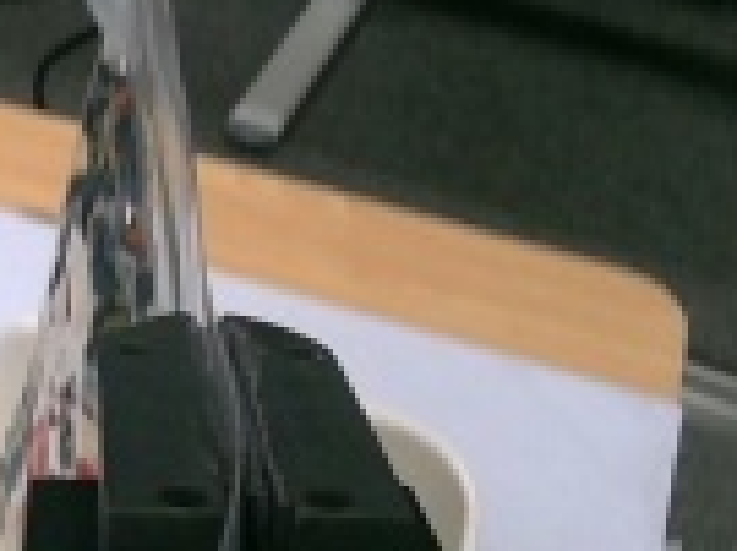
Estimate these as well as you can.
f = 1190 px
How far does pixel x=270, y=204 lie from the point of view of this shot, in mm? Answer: 497 mm
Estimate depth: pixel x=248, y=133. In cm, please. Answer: 147.6 cm
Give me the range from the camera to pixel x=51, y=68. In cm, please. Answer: 153.2 cm
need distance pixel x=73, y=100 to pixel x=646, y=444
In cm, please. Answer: 119.9 cm
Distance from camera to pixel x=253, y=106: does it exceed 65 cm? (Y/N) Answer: Y
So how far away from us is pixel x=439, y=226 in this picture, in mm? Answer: 501 mm
